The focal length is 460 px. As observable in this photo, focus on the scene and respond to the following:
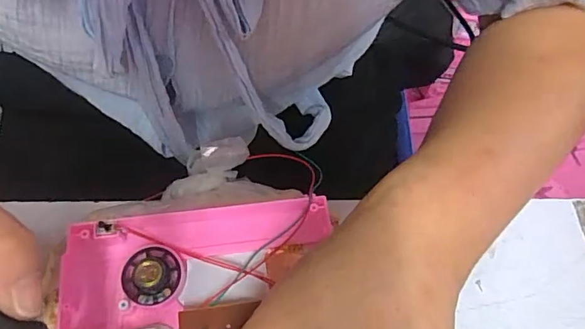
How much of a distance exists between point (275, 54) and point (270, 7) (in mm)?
30

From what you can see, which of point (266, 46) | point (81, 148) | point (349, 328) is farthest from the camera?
point (81, 148)

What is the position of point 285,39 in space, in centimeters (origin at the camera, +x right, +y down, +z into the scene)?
(-0.4, -6.9, 25.3)

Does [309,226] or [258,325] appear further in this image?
[309,226]

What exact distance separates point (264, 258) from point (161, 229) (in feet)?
0.185

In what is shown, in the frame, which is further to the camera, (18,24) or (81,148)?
(81,148)

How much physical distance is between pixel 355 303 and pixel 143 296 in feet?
0.392

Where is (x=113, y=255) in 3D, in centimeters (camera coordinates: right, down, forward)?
(-9.1, 4.7, 23.6)

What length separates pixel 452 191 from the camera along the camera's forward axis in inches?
7.02

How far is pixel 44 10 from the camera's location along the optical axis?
0.745ft

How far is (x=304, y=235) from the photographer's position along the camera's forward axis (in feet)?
0.796

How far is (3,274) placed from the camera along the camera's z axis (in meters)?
0.151

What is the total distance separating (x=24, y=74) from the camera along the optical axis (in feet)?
1.389

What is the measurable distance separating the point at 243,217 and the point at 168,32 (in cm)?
10.5

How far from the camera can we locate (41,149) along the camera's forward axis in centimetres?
41.7

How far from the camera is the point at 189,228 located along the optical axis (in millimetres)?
245

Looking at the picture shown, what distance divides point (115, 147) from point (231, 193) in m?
0.225

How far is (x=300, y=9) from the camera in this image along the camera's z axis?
239 millimetres

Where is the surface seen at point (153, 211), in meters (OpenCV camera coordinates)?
(-0.074, 0.025, 0.246)

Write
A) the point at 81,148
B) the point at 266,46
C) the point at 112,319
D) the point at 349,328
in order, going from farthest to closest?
1. the point at 81,148
2. the point at 266,46
3. the point at 112,319
4. the point at 349,328

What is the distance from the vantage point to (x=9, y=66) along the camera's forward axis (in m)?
0.422

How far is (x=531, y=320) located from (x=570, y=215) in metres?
0.077

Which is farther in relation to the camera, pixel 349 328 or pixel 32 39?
pixel 32 39
